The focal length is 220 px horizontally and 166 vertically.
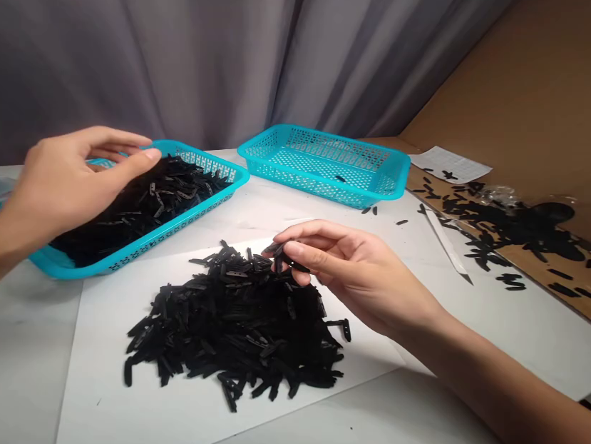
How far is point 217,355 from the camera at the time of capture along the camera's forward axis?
193mm

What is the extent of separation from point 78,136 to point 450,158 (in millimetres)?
668

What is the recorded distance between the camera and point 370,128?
1.981 ft

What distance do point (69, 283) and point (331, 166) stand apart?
497mm

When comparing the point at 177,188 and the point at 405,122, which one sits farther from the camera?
the point at 405,122

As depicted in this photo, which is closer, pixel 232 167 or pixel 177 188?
pixel 177 188

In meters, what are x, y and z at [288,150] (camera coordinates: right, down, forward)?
(-0.019, -0.217, 0.505)

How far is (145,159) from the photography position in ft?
0.522

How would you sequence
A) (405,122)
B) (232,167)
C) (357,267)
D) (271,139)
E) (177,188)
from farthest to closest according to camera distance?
(405,122) > (271,139) > (232,167) > (177,188) > (357,267)

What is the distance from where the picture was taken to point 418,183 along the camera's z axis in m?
0.498

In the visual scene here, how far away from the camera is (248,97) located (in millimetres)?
367

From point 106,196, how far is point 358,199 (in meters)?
0.355

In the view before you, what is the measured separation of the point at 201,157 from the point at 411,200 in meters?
0.392

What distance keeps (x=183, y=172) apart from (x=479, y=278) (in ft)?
1.516

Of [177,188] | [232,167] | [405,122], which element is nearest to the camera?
[177,188]

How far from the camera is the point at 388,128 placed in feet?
2.091

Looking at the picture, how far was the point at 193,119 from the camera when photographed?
412 millimetres

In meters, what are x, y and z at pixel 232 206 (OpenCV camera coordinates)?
(-0.103, -0.034, 0.350)

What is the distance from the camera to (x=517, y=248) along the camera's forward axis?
41.3 cm

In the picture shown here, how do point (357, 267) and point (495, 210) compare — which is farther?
point (495, 210)

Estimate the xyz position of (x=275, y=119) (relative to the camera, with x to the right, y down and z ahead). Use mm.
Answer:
(-41, -280, 446)

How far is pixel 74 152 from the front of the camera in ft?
0.409

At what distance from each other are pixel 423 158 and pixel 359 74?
290 millimetres
